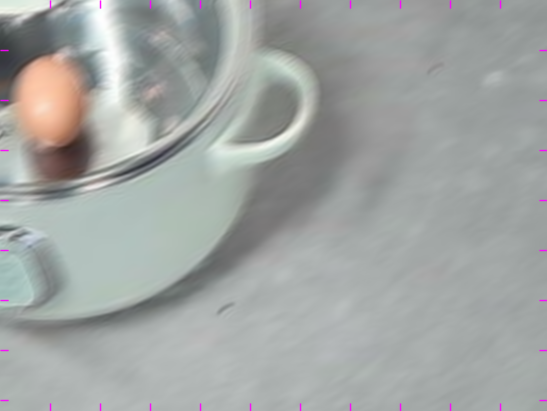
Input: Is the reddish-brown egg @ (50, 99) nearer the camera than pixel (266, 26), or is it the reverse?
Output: The reddish-brown egg @ (50, 99).
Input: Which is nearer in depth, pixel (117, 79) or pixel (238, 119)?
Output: Pixel (238, 119).
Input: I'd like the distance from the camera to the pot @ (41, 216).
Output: About 419 millimeters.
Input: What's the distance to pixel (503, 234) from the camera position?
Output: About 574 millimeters.
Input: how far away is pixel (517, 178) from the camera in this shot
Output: About 599 millimeters.
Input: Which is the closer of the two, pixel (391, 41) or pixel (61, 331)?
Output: Pixel (61, 331).
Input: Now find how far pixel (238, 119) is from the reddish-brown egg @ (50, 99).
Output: About 109 millimeters.
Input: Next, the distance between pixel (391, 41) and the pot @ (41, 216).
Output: About 329 millimeters.
